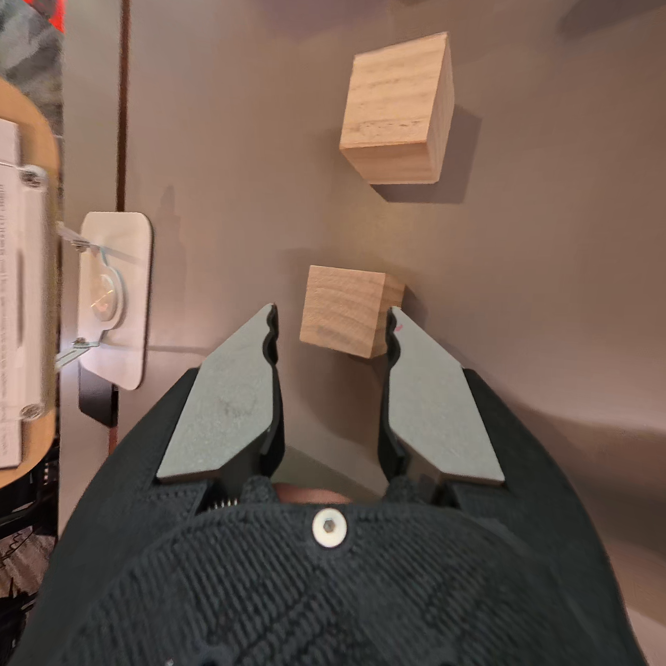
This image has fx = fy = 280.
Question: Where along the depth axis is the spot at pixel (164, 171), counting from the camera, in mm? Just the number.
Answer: 319

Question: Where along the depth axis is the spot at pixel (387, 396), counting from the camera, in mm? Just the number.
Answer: 83

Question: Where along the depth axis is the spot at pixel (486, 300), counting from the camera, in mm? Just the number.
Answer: 180

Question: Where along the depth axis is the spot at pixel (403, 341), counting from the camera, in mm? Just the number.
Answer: 104

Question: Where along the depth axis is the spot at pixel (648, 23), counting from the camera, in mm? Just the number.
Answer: 140

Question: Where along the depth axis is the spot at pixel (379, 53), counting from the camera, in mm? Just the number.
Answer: 153

